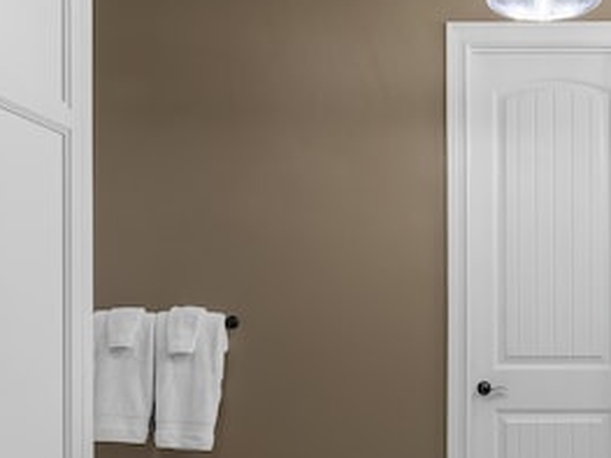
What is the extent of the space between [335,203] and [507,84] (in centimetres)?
89

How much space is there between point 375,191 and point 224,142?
2.18ft

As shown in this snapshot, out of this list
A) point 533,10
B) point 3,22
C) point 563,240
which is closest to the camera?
point 3,22

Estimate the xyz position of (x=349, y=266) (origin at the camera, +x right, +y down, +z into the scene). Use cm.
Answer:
(19, 16, 324)

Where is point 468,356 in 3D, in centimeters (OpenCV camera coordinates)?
(68, 53, 313)

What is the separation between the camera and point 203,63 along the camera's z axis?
346 centimetres

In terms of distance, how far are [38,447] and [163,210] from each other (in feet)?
6.72

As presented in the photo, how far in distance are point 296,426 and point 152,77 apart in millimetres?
1575

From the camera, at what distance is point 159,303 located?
337 centimetres

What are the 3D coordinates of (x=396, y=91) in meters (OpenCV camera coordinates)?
(0.39, -0.57, 3.29)

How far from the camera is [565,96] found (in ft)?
10.5

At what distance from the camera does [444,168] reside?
3.21 metres

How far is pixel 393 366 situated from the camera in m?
3.17

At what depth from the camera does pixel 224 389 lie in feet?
10.8

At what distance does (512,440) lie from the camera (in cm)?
309

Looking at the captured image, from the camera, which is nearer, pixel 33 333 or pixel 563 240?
pixel 33 333

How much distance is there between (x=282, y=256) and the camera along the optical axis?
330 centimetres

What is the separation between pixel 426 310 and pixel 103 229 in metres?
1.38

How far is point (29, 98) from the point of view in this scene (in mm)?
1442

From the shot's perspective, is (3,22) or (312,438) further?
(312,438)

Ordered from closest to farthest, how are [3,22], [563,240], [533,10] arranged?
[3,22] → [533,10] → [563,240]

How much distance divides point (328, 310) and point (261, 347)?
322mm

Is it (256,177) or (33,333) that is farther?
(256,177)
